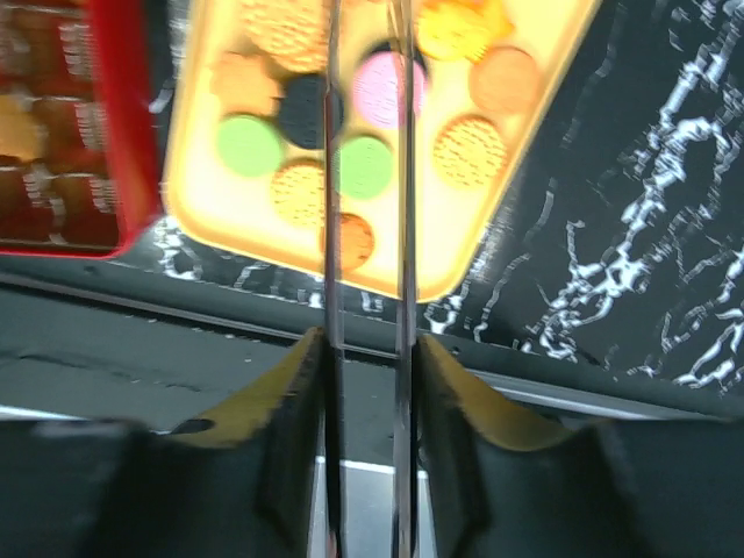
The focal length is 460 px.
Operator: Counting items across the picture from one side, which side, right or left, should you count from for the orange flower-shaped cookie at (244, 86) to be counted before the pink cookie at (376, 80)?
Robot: left
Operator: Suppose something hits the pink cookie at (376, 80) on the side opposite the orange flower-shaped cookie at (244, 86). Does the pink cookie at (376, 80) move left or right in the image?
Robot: left
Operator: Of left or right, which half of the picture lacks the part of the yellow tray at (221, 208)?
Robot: right
